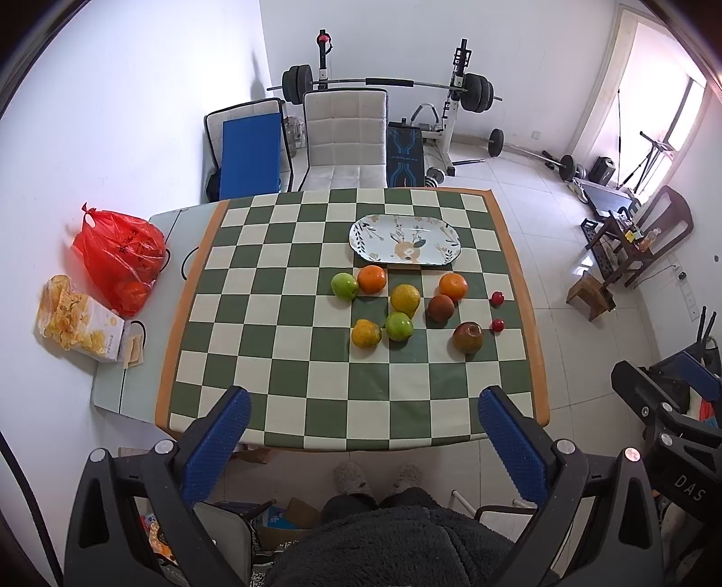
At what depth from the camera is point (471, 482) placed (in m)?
0.98

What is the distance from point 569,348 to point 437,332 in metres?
1.27

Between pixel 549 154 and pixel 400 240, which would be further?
pixel 549 154

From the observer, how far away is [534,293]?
143.8 cm

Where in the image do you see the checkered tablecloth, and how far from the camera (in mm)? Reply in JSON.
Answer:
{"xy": [289, 361], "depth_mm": 535}

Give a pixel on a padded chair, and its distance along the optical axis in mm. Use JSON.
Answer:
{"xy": [345, 135], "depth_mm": 1160}

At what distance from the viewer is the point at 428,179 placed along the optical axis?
1717mm

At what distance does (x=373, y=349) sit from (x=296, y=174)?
125.1cm

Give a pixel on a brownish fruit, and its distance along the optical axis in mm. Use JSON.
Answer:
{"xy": [441, 308], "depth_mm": 541}

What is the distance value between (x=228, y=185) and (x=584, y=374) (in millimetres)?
2145

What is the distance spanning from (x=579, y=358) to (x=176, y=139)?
232.9 cm

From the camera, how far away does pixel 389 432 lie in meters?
0.47

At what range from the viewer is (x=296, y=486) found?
979 millimetres

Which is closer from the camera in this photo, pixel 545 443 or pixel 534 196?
pixel 545 443

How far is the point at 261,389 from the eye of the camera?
507mm

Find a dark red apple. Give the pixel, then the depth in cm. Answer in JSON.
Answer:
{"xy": [468, 336], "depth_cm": 50.6}

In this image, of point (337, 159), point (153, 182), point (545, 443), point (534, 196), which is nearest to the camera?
point (545, 443)

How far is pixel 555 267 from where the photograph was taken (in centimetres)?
153.9

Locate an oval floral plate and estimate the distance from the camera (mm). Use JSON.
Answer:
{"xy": [404, 238], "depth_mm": 670}

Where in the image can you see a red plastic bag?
[119,253]

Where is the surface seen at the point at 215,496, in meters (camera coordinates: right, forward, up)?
(-0.680, 0.921, -0.877)

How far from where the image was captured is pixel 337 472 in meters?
0.99

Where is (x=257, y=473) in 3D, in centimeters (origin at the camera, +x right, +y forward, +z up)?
(-46.6, 99.8, -73.4)
